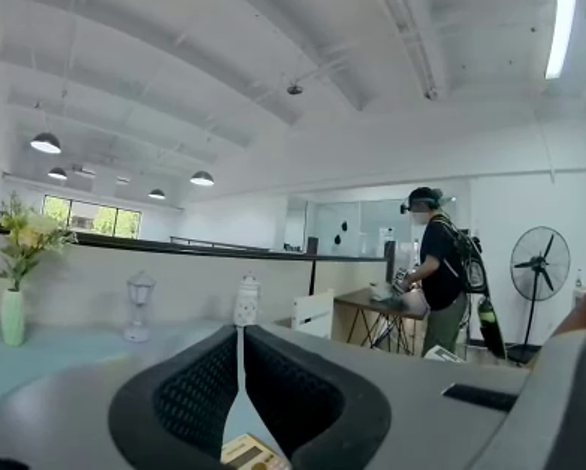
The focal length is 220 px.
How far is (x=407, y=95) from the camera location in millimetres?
3276

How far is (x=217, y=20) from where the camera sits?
6.418 feet

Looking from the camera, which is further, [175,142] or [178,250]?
[175,142]

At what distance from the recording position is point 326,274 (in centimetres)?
151.6

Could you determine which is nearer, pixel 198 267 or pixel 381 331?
pixel 198 267

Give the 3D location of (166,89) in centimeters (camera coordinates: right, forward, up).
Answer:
(-211.4, 306.6, 259.3)

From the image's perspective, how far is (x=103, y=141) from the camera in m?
3.836

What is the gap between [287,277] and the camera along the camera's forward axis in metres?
1.182

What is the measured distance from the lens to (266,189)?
15.737 feet

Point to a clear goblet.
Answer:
(141, 303)

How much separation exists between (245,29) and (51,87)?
11.646 feet

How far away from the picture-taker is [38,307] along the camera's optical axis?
34.0cm

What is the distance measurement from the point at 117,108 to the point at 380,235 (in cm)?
604.2

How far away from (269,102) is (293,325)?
157.66 inches

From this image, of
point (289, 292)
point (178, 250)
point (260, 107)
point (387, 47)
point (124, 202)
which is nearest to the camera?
point (178, 250)

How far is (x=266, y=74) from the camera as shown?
3.061 metres

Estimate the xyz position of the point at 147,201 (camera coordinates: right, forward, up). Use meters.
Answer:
(-3.604, 4.809, 0.815)

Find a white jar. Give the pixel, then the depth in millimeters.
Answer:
[245,300], 770 millimeters

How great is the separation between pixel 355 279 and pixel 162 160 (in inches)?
209.34
